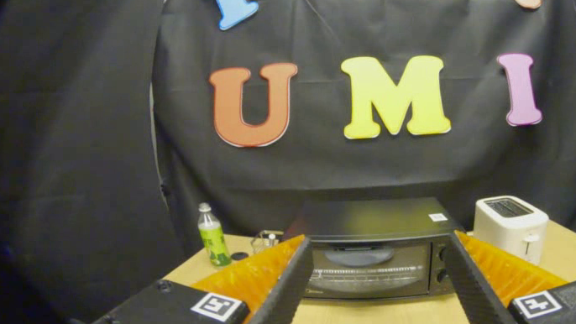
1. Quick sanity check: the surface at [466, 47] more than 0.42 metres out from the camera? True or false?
true
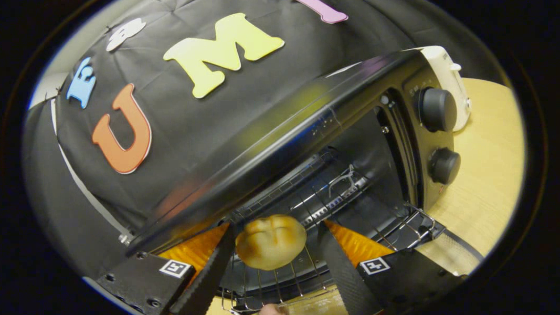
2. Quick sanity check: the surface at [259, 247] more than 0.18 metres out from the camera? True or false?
false
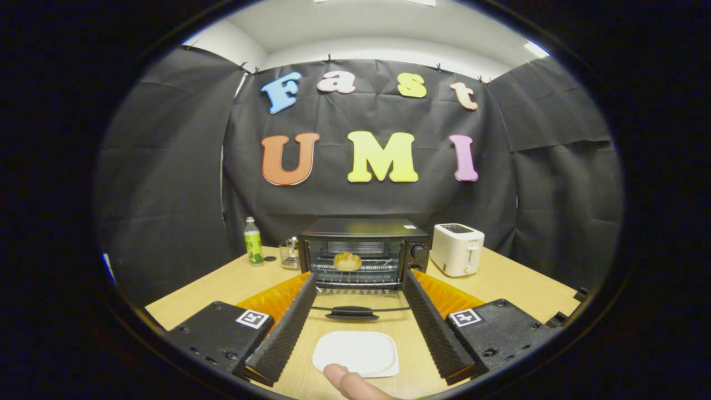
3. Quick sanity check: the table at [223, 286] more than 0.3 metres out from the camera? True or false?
true
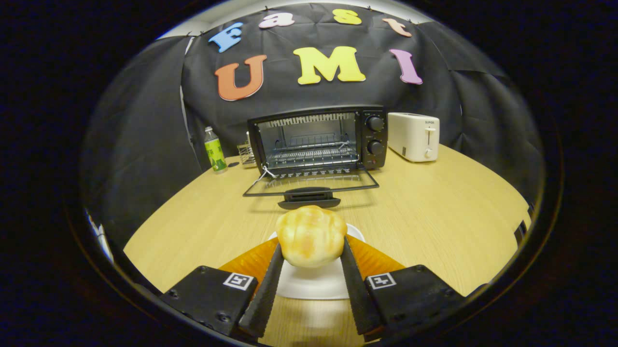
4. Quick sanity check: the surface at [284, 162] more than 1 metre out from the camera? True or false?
false
